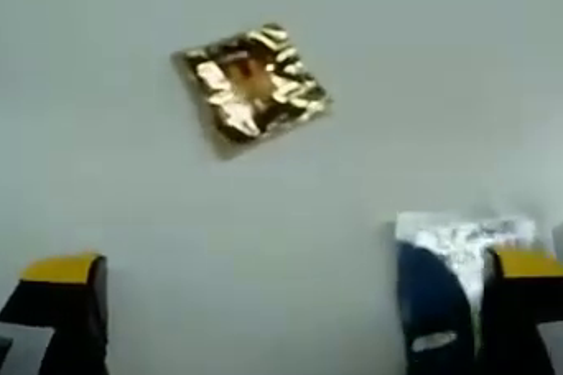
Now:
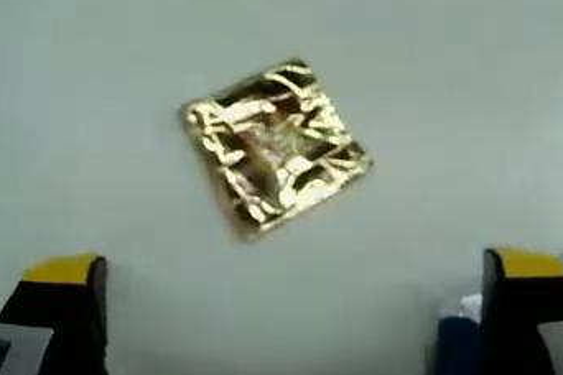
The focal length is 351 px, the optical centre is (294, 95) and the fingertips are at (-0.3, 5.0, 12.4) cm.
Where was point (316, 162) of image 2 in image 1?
[287, 98]
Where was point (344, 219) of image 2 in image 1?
[309, 145]
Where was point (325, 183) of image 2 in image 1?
[293, 115]
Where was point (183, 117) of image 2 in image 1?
[176, 60]
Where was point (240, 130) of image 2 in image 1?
[224, 71]
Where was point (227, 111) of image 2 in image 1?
[215, 56]
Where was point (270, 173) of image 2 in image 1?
[248, 104]
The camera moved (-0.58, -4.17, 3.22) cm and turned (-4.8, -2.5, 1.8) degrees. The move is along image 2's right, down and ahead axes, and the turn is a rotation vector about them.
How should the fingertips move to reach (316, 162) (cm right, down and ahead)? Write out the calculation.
Same point in image 1: (287, 98)
Lens distortion: small
With the camera's turn undone = (287, 98) rotated by (4.8, 2.5, -1.8) degrees = (302, 69)
Parallax in y = 69 - 162 = -93 px
Pixels from centre = 69 - 95 = -26 px
Depth = (focal length · move down - pixels from centre · move ahead) / parallax = (351 · (-4.17) - (-26) · 3.22) / (-93) = (-1463.67 - (-83.72)) / (-93) = -1379.95 / (-93) = 14.8 cm
Right of the camera = (x - centre x) · depth / focal length = (316 - 294) · 14.8 / 351 = 0.9 cm
Down from the camera = (y - centre y) · depth / focal length = (162 - 95) · 14.8 / 351 = 2.8 cm
Offset = (right, down, depth) - fingertips = (0.9, 2.8, 14.8) - (-0.3, 5.0, 12.4) = (1.2, -2.2, 2.4) cm
Between the fingers? no
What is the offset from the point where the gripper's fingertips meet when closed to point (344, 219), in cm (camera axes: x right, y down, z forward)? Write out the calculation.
Same point in image 1: (309, 145)
Lens distortion: small
With the camera's turn undone = (309, 145) rotated by (4.8, 2.5, -1.8) degrees = (325, 115)
Parallax in y = 115 - 219 = -104 px
Pixels from centre = 115 - 95 = 20 px
Depth = (focal length · move down - pixels from centre · move ahead) / parallax = (351 · (-4.17) - 20 · 3.22) / (-104) = (-1463.67 - 64.4) / (-104) = -1528.07 / (-104) = 14.7 cm
Right of the camera ≈ 2.2 cm
Down from the camera ≈ 5.5 cm
Offset = (right, down, depth) - fingertips = (2.2, 5.5, 14.7) - (-0.3, 5.0, 12.4) = (2.5, 0.5, 2.3) cm
Between the fingers? no
